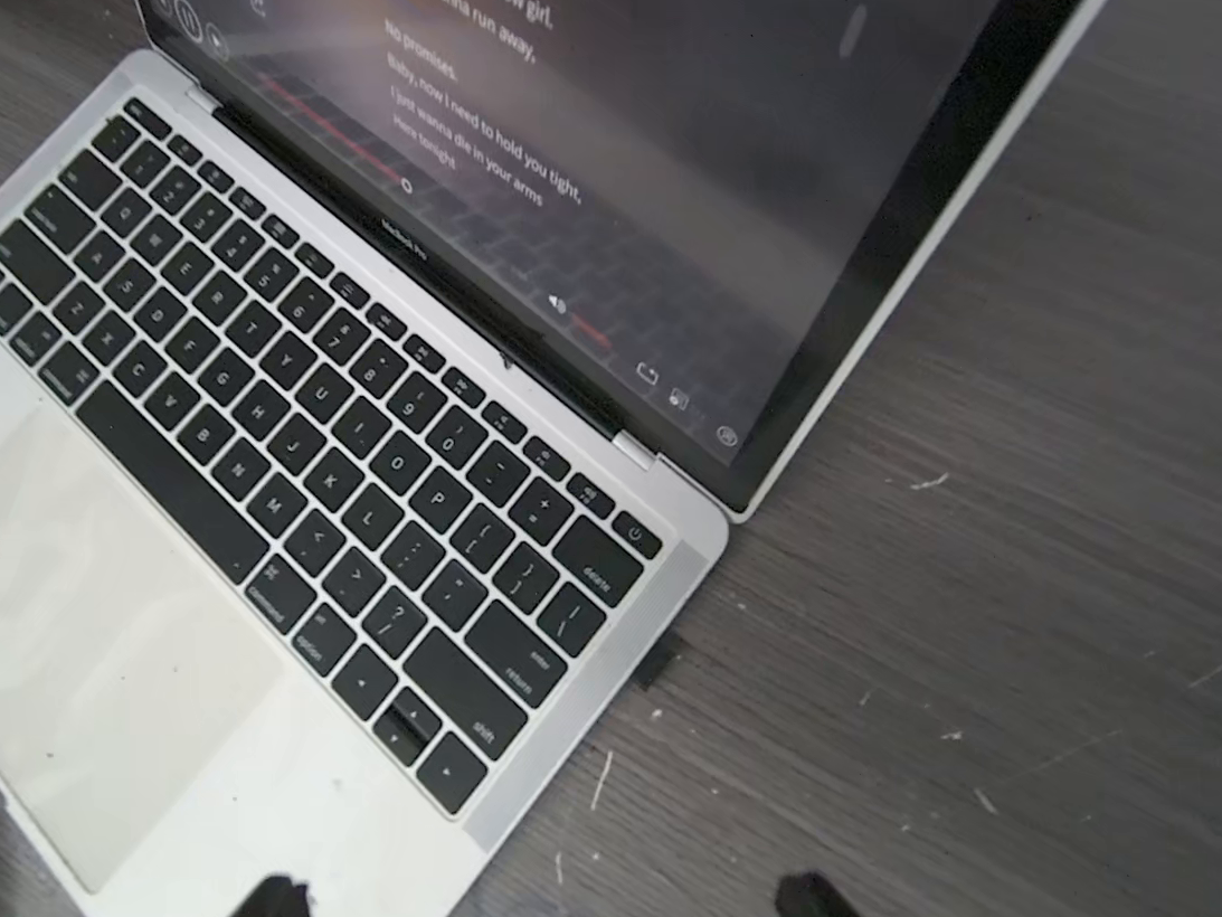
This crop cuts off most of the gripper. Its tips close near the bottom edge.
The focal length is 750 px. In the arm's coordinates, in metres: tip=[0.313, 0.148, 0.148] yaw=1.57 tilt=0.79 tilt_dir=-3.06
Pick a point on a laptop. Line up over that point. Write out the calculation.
Laptop: pixel (277, 468)
Going straight down, the gripper lands at: (596, 819)
Error right in the picture ≈ -0.110 m
Error up in the picture ≈ 0.105 m
Picture right, in the arm's axes = (cos(yaw), sin(yaw)) = (cos(1.57), sin(1.57)) = (0.001, 1.000)
Picture up, in the arm's axes = (-sin(yaw), cos(yaw)) = (-1.000, 0.001)
Move = error right * picture right + error up * picture up = -0.110 * (0.001, 1.000) + 0.105 * (-1.000, 0.001) = (-0.105, -0.110) m
Goal = tip + move = (0.313, 0.148) + (-0.105, -0.110) = (0.208, 0.038) m
Length of the move = sqrt((-0.105)^2 + (-0.110)^2) = 0.152 m
Already lined up (within 0.02 m)? 0.152 >= 0.02, so no
